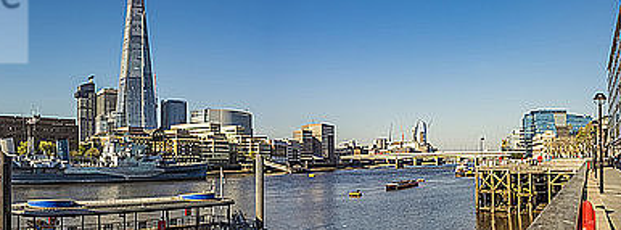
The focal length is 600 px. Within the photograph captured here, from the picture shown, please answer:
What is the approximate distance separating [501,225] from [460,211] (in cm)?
1123

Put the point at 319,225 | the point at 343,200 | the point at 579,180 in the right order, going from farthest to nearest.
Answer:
the point at 343,200
the point at 319,225
the point at 579,180

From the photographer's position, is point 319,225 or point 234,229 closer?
point 234,229

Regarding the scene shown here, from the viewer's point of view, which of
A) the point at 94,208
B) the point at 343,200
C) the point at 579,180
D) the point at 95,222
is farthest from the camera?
the point at 343,200

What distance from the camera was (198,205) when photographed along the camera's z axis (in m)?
36.1

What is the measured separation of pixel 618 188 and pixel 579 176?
6913 mm

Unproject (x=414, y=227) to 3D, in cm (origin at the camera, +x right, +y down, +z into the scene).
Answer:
(853, 935, 5047)

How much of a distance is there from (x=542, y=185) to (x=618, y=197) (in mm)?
30302

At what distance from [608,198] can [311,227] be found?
83.8ft

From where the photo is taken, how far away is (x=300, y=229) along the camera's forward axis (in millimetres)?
48863

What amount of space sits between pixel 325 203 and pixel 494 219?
78.8 feet

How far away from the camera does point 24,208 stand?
31478 mm

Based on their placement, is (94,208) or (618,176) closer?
(94,208)

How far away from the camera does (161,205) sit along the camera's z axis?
35.3m

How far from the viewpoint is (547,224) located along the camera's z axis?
26.5 feet

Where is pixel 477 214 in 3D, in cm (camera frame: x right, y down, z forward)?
(1557, 940, 5770)

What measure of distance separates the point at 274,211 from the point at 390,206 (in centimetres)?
1423

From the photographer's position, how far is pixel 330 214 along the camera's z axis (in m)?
60.1

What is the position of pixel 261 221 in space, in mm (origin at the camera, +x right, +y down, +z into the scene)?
(-3296, 7057, 39704)

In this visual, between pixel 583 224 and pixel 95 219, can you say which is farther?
pixel 95 219

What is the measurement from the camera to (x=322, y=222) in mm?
53632

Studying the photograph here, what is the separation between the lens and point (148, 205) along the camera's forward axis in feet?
116

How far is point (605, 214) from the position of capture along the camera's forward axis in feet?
68.4
